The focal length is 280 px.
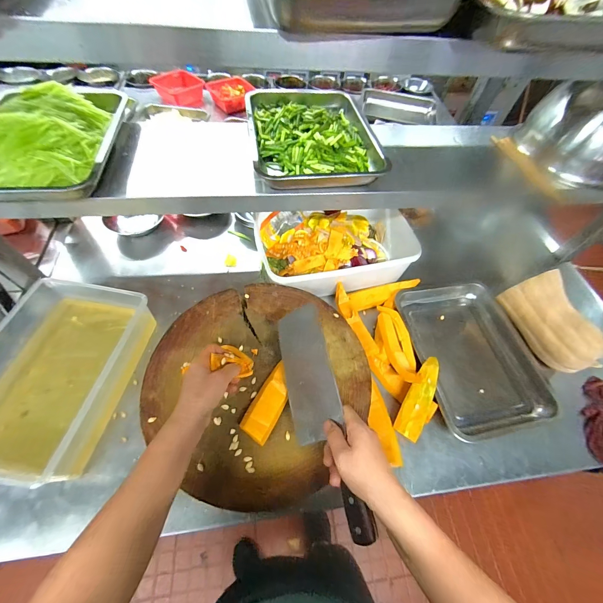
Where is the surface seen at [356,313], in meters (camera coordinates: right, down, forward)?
(0.127, 0.028, 0.654)

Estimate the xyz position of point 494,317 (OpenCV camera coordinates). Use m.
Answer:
(0.489, 0.040, 0.721)

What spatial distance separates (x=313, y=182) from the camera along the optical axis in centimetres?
57.1

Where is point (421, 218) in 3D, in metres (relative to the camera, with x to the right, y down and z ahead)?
(0.383, -0.265, 0.910)

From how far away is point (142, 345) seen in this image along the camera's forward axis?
607 mm

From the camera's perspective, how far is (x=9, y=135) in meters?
0.471

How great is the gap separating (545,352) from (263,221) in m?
0.741

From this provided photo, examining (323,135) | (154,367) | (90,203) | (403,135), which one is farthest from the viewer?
(403,135)

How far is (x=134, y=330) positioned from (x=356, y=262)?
0.524 meters

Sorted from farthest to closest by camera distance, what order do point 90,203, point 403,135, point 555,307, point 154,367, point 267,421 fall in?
1. point 403,135
2. point 90,203
3. point 555,307
4. point 154,367
5. point 267,421

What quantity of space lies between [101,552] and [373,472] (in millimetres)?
278

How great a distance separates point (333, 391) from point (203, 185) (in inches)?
27.52

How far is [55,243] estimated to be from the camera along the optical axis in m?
0.804

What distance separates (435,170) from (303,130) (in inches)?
17.56

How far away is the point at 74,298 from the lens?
633 mm

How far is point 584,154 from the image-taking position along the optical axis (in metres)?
0.662

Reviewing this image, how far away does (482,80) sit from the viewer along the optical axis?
135.4 cm

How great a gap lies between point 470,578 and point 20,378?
30.48 inches

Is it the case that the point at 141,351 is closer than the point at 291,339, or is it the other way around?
the point at 291,339

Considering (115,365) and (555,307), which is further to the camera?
(555,307)

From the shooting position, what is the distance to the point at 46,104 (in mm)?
525

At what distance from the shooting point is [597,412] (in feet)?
2.057
